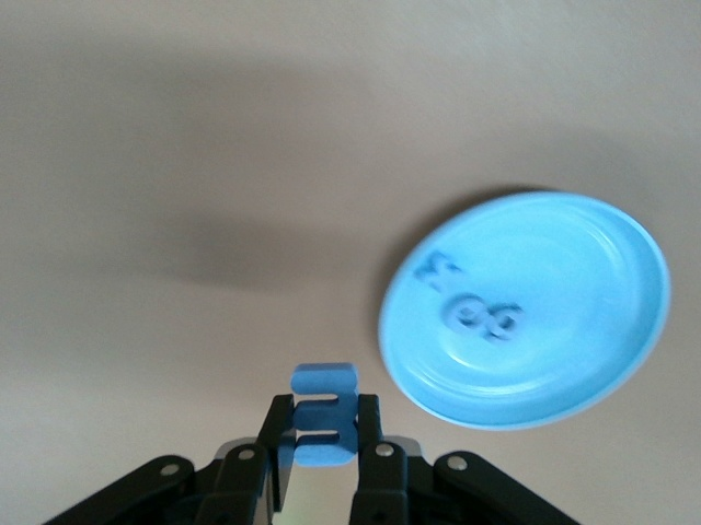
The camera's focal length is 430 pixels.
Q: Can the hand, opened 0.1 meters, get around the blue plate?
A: no
